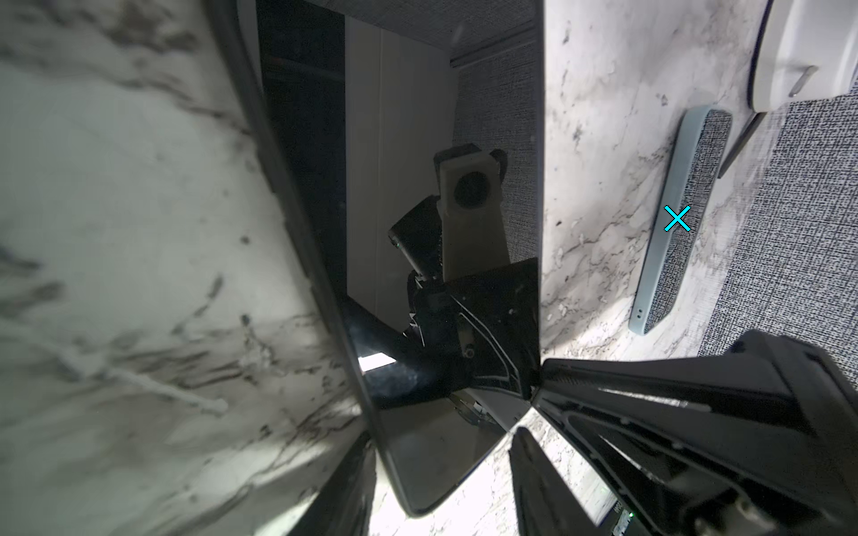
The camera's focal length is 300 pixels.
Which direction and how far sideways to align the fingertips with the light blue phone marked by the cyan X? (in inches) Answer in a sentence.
It comes to 6.1 in to the right.
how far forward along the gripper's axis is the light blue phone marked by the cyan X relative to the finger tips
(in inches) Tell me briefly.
4.9 in along the approach axis.
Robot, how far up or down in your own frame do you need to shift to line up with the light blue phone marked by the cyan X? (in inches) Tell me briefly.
Approximately 1.3 in up.
